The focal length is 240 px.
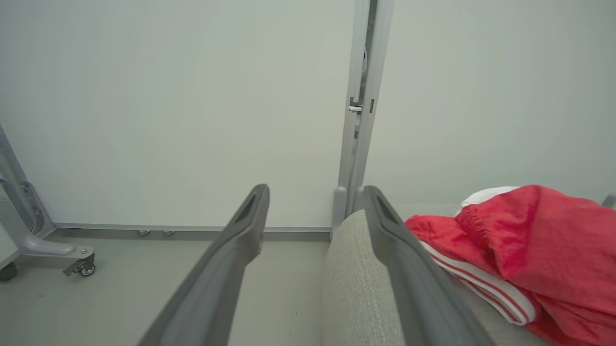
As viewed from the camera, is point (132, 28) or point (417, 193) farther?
point (417, 193)

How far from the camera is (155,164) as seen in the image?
639 millimetres

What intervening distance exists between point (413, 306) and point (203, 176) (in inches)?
26.82

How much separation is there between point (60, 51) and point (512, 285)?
89.7 centimetres

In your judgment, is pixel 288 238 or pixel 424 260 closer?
pixel 424 260

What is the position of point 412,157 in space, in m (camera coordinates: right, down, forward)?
(0.289, -0.040, 0.654)

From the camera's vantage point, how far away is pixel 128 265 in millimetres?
672

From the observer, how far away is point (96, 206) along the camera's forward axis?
2.263 feet

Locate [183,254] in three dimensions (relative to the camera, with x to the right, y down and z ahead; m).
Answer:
(-0.384, 0.254, 0.722)

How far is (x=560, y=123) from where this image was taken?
24.23 inches

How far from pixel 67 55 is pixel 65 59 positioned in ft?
0.043

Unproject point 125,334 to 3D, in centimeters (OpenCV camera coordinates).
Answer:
(-41.0, 36.4, 50.6)

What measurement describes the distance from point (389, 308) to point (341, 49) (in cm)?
51.3

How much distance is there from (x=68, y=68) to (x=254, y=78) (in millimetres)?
435

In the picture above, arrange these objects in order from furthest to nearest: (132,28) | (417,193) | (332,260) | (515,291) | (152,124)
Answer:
1. (417,193)
2. (152,124)
3. (132,28)
4. (332,260)
5. (515,291)

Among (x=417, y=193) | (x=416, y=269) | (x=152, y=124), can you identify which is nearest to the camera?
(x=416, y=269)

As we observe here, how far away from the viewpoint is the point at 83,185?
0.655 metres

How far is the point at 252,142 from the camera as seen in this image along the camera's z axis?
2.043ft

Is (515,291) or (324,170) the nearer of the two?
(515,291)

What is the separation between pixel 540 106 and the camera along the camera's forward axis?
23.42 inches

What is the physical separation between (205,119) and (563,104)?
937 mm

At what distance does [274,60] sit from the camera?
54.0 centimetres

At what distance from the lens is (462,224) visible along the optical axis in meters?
0.256
